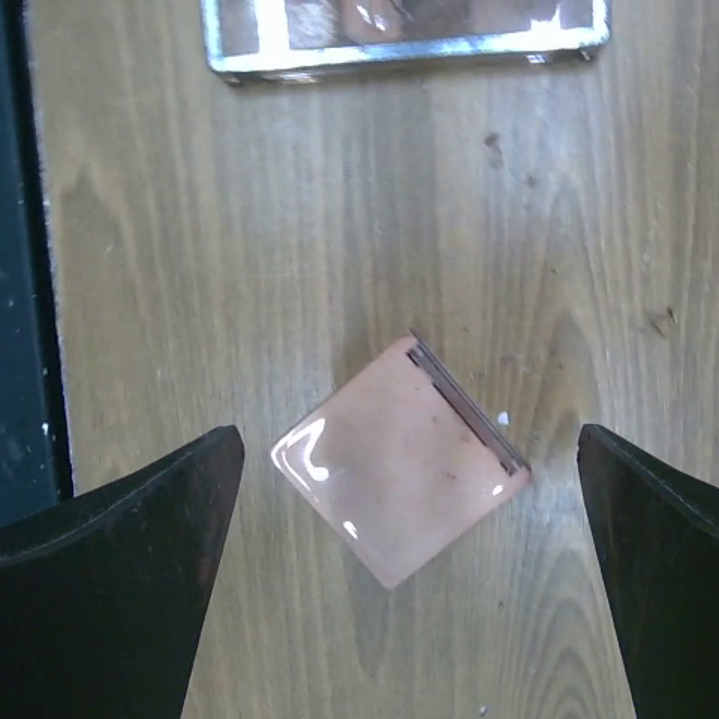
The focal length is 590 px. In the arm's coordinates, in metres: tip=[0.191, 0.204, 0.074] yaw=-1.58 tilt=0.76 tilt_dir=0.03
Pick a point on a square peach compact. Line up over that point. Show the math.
Square peach compact: pixel (399, 460)
Spot straight below the gripper: (418, 402)
Error right in the image ≈ -0.007 m
Error up in the image ≈ -0.020 m
Image right, in the arm's axes = (cos(yaw), sin(yaw)) = (cos(-1.58), sin(-1.58)) = (-0.009, -1.000)
Image up, in the arm's axes = (-sin(yaw), cos(yaw)) = (1.000, -0.009)
Move = error right × image right + error up × image up = -0.007 × (-0.009, -1.000) + (-0.020) × (1.000, -0.009) = (-0.020, 0.007) m
Target = tip + move = (0.191, 0.204) + (-0.020, 0.007) = (0.171, 0.211) m
Length of the move = √((-0.020)² + 0.007²) = 0.021 m
Lined up before the move (within 0.02 m)? 0.021 ≥ 0.02, so no
